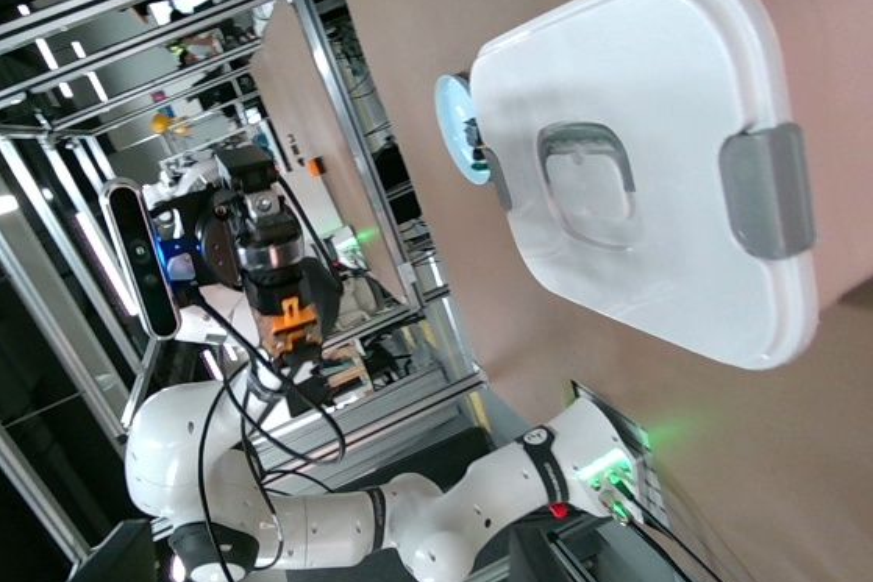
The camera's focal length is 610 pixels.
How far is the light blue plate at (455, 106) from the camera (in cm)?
102.4
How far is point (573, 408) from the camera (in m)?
1.02
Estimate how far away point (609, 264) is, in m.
0.46
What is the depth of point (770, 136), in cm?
28.1
